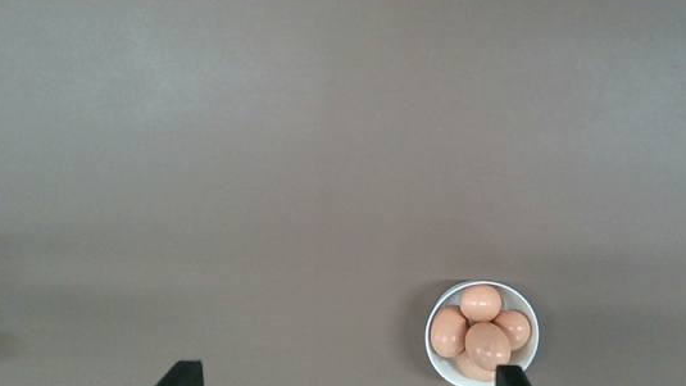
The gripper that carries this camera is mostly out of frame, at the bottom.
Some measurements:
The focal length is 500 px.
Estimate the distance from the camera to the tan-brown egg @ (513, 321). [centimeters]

51.6

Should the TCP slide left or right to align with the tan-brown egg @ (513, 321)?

right

